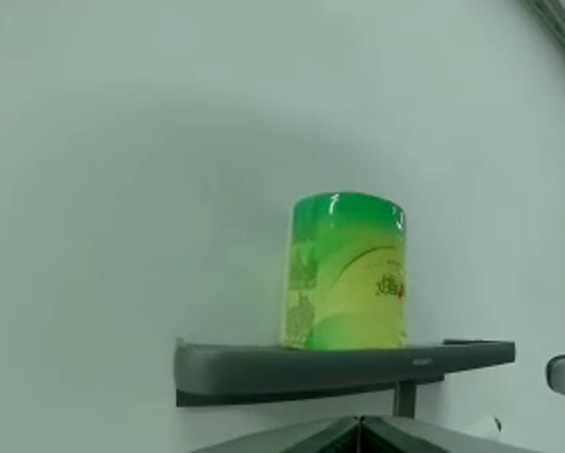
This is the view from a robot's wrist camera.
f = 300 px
[INFO] depth reading for the green roll at [349, 273] (centimeters): 17.9
[INFO] farthest of point [291, 17] and point [125, 367]: point [291, 17]
[INFO] depth reading for point [145, 165] (centimeters): 23.8
[INFO] point [145, 165] to the green roll at [349, 273] straight line (centimeters): 17.7
[INFO] lens-to-point [203, 343] distance (centimeters): 21.6
[INFO] point [153, 229] z distance from camera (centimeters): 22.7
[INFO] farther object (point [331, 359] | point [257, 125]): point [257, 125]
